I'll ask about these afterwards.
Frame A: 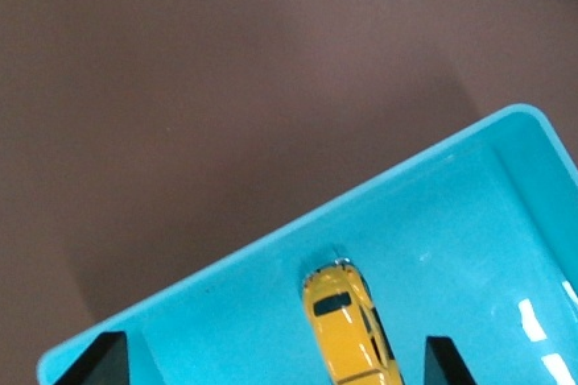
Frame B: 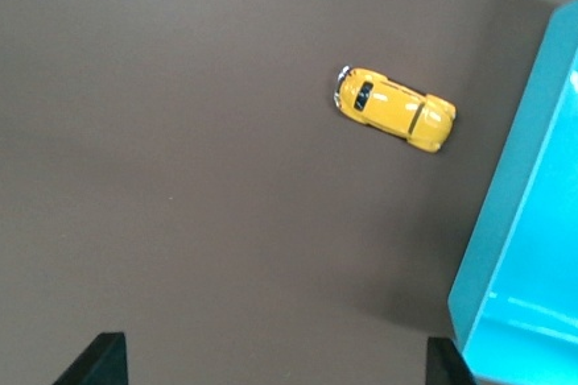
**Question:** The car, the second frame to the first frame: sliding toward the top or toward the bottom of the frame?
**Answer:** toward the bottom

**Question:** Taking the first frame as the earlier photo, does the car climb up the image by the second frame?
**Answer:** yes

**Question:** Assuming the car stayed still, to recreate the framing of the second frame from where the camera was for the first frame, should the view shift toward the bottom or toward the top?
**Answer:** toward the bottom

